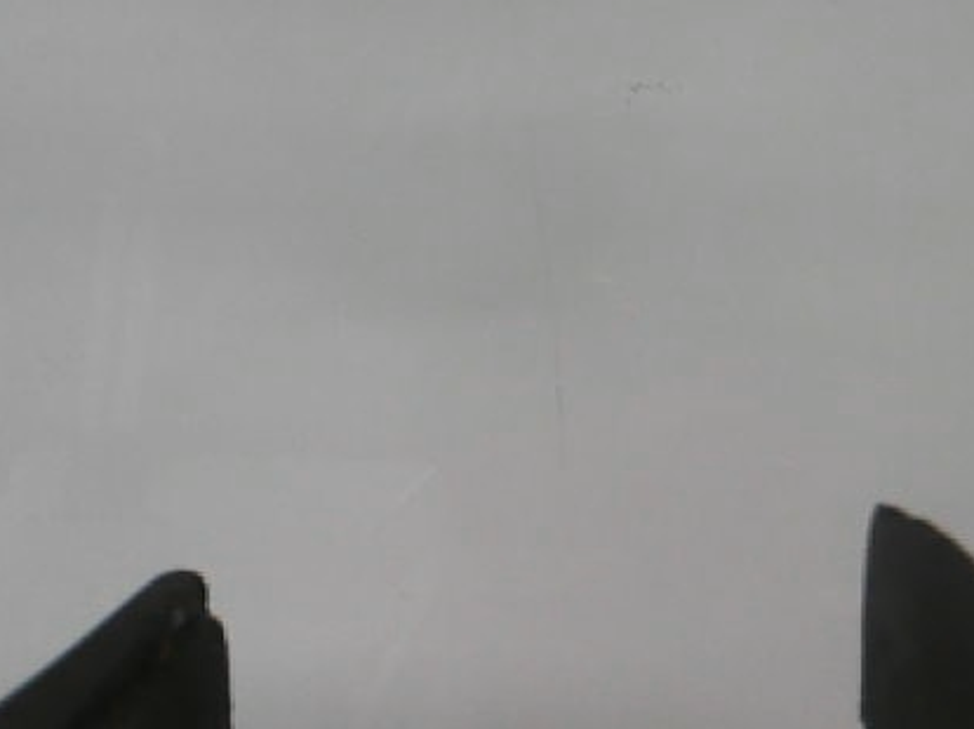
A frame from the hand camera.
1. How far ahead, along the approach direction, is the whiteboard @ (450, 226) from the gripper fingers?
22.0 cm
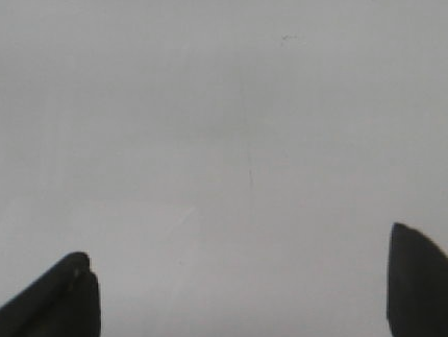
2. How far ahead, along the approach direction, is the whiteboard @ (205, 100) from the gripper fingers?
21.9 cm
